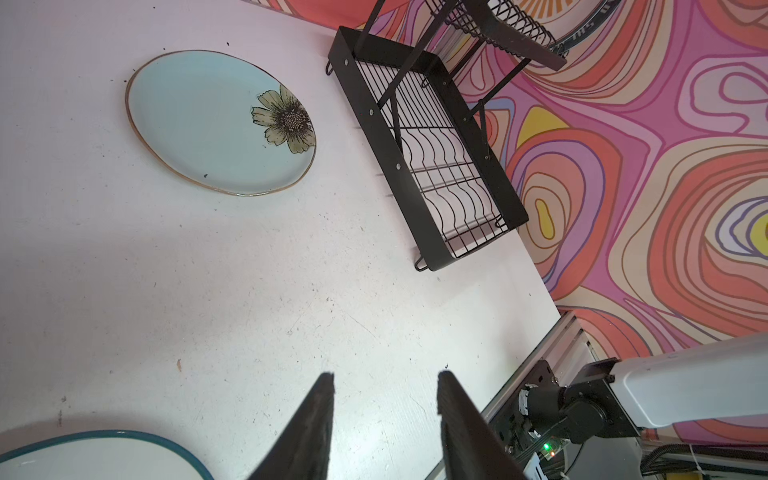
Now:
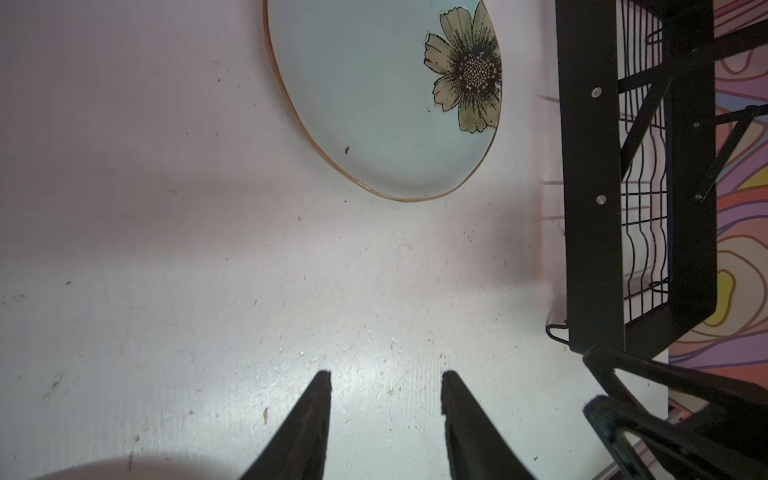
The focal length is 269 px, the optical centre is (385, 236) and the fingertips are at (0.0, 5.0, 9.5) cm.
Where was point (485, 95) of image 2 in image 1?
[303, 131]
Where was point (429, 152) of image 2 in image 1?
[271, 168]
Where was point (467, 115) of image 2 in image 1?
[295, 144]
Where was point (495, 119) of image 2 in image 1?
[313, 141]
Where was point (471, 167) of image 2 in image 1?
[304, 169]
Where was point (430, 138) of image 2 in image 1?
[270, 160]
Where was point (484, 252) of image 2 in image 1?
[341, 224]
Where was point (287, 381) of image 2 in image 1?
[194, 336]
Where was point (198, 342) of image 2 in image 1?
[110, 319]
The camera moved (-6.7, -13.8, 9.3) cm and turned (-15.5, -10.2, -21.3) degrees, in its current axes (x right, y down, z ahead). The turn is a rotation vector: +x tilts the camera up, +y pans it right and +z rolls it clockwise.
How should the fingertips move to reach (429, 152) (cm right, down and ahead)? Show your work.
Match in image 1: (271, 168)
Lens distortion: small
With the camera's turn undone = (271, 168) rotated by (15.5, 10.2, 21.3) degrees = (361, 57)
Parallax in y = 57 - 152 = -95 px
Pixels from centre = 57 - 236 = -179 px
Depth = (focal length * move down - pixels from centre * move ahead) / parallax = (269 * (-13.8) - (-179) * 9.3) / (-95) = (-3712.2 - (-1664.7)) / (-95) = -2047.5 / (-95) = 21.6 cm
Right of the camera: about 3.6 cm
Down from the camera: about -6.3 cm
Offset = (right, down, depth) - fingertips = (3.6, -6.3, 21.6) - (0.0, 5.0, 9.5) = (3.6, -11.3, 12.1) cm
Would the fingertips close on that exact spot? no
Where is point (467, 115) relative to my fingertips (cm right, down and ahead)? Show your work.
Match in image 1: (295, 144)
Lens distortion: small
With the camera's turn undone = (295, 144) rotated by (15.5, 10.2, 21.3) degrees = (393, 36)
Parallax in y = 36 - 115 = -79 px
Pixels from centre = 36 - 236 = -200 px
Depth = (focal length * move down - pixels from centre * move ahead) / parallax = (269 * (-13.8) - (-200) * 9.3) / (-79) = (-3712.2 - (-1860)) / (-79) = -1852.2 / (-79) = 23.4 cm
Right of the camera: about 7.2 cm
Down from the camera: about -9.8 cm
Offset = (right, down, depth) - fingertips = (7.2, -9.8, 23.4) - (0.0, 5.0, 9.5) = (7.2, -14.8, 13.9) cm
Would the fingertips close on that exact spot? no
